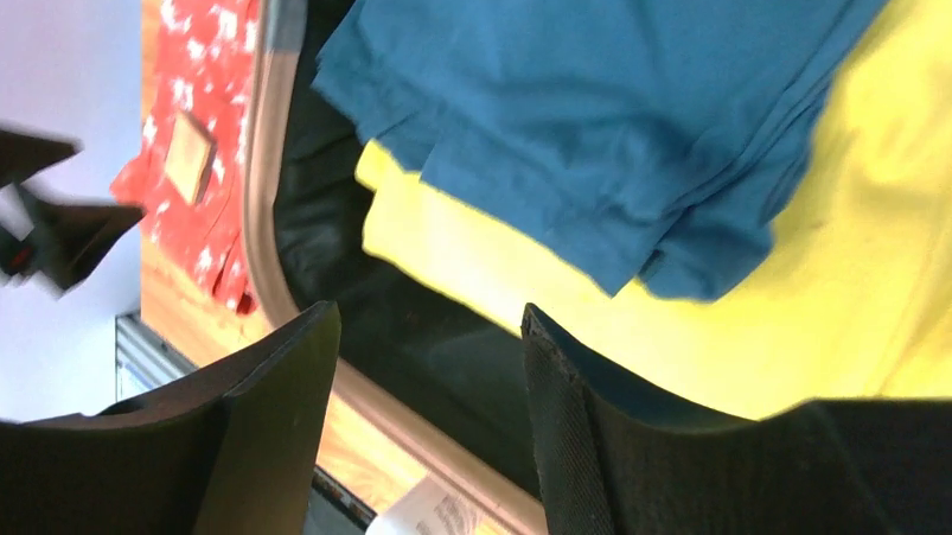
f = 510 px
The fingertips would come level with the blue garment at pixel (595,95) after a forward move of 0.112m.
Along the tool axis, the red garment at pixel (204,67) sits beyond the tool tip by 0.337m.
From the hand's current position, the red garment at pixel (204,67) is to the left.
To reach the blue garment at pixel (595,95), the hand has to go right.
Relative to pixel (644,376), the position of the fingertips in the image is higher.
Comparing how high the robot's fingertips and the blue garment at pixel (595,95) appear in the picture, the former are lower.
